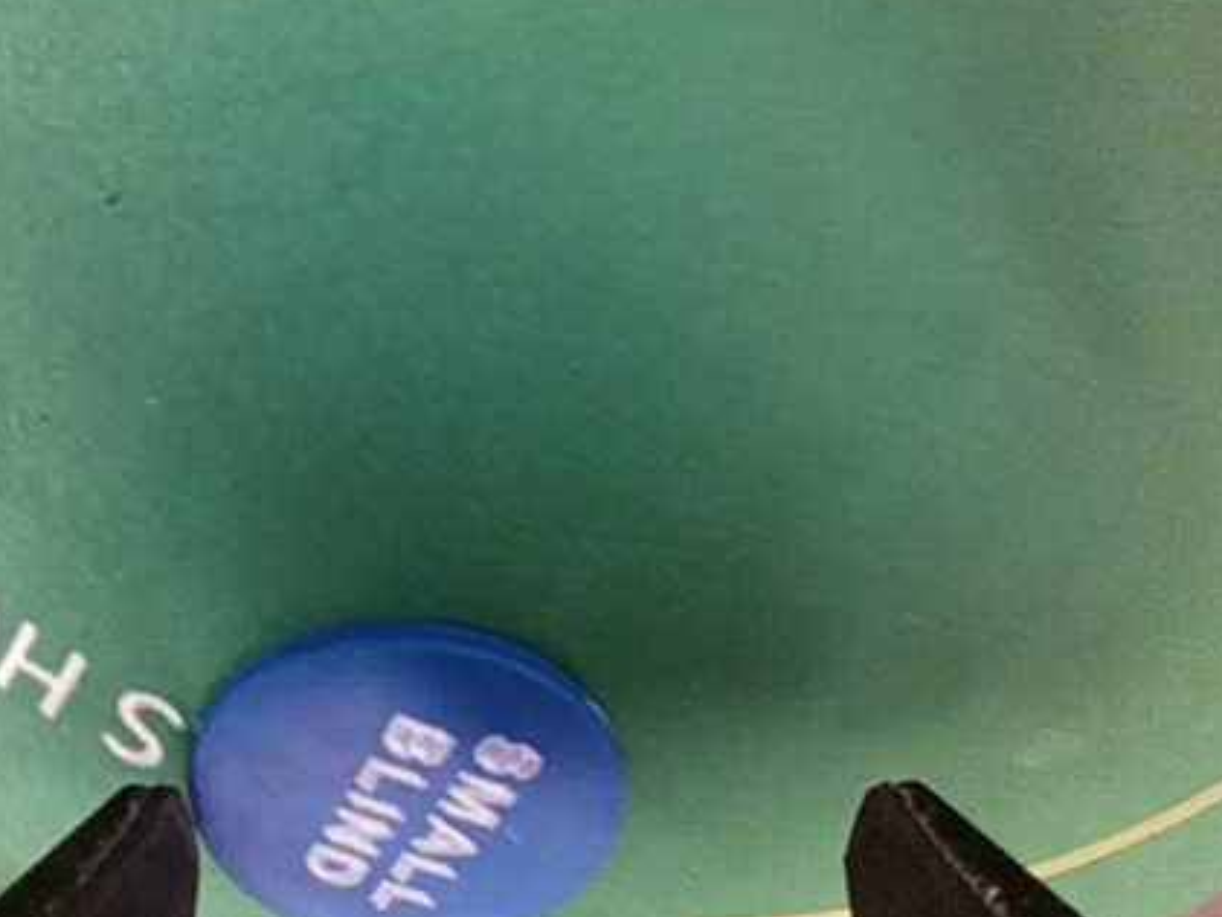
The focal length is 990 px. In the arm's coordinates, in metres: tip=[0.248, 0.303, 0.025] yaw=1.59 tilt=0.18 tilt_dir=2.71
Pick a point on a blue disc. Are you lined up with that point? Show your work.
Blue disc: pixel (407, 784)
Where the gripper would land: (517, 807)
Offset right in the image ≈ -0.011 m
Offset up in the image ≈ 0.004 m
Image right, in the arm's axes = (cos(yaw), sin(yaw)) = (cos(1.59), sin(1.59)) = (-0.019, 1.000)
Image up, in the arm's axes = (-sin(yaw), cos(yaw)) = (-1.000, -0.019)
Move = offset right × image right + offset up × image up = -0.011 × (-0.019, 1.000) + 0.004 × (-1.000, -0.019) = (-0.004, -0.011) m
Target = tip + move = (0.248, 0.303) + (-0.004, -0.011) = (0.244, 0.292) m
Distance to move = √((-0.004)² + (-0.011)²) = 0.012 m
Lined up (within 0.02 m)? 0.012 < 0.02, so yes
